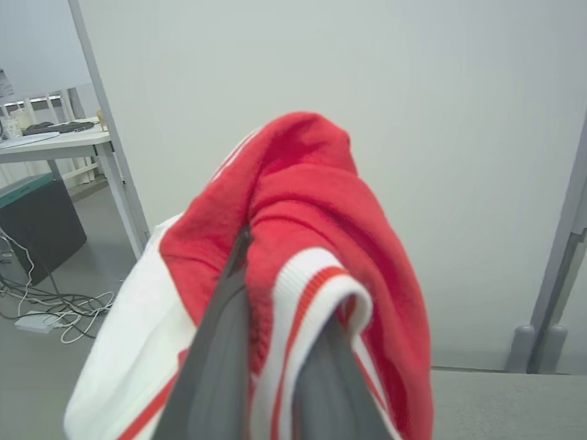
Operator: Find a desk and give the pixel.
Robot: <7, 147>
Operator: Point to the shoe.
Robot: not visible
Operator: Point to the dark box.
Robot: <31, 220>
